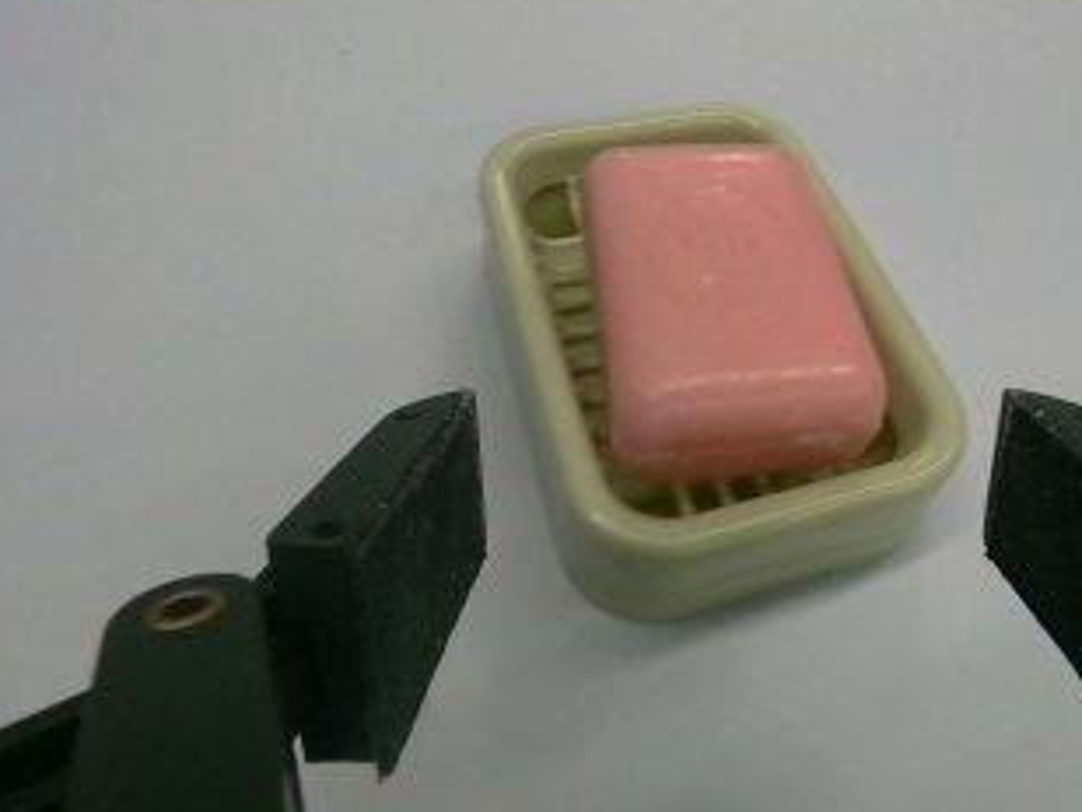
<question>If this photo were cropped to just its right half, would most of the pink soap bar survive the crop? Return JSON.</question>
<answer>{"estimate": "yes"}</answer>
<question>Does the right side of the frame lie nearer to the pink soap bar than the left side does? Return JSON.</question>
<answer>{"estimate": "yes"}</answer>
